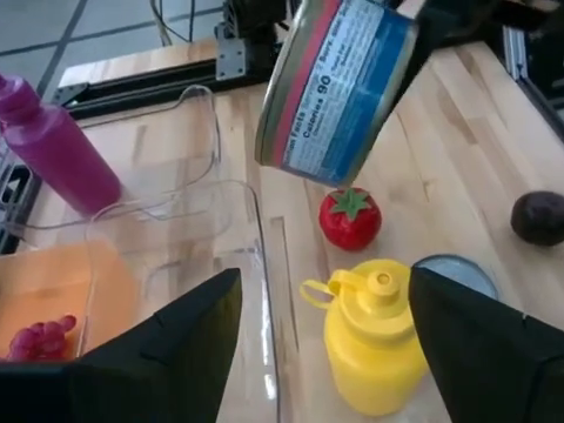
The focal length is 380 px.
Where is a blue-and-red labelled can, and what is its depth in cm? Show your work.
Pixel: (338, 74)
Endpoints: (274, 68), (391, 106)
Size in pixels = sqrt((391 - 274)^2 + (106 - 68)^2) = 123 px
Physical size: about 4.6 cm
Distance = focal length * physical size / size in pixels = 380 * 4.6 / 123 = 14.2 cm
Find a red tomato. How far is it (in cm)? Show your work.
Pixel: (349, 210)
Endpoints: (326, 234), (373, 202)
Size in pixels = sqrt((373 - 326)^2 + (234 - 202)^2) = 57 px
Physical size: about 5.9 cm
Distance = focal length * physical size / size in pixels = 380 * 5.9 / 57 = 39.3 cm
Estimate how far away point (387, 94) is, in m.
0.140
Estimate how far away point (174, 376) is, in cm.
5.9
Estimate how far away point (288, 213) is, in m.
0.473
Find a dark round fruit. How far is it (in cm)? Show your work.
Pixel: (544, 213)
Endpoints: (544, 192), (544, 246)
Size in pixels = 246 - 192 = 54 px
Physical size: about 5.4 cm
Distance = focal length * physical size / size in pixels = 380 * 5.4 / 54 = 38.0 cm
